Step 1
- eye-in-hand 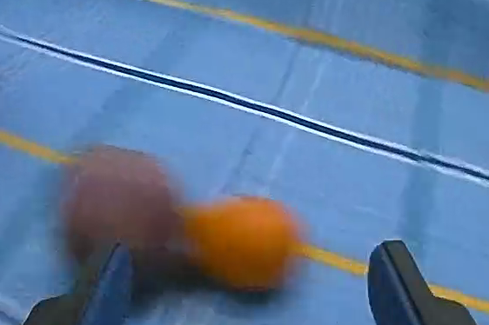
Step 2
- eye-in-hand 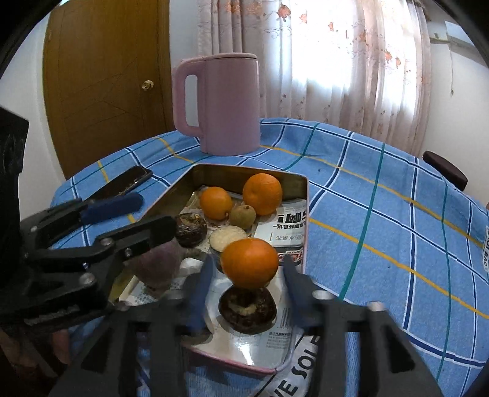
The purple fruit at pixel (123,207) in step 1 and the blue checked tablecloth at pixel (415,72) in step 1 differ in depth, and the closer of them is the purple fruit.
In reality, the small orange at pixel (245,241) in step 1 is 42 mm wide.
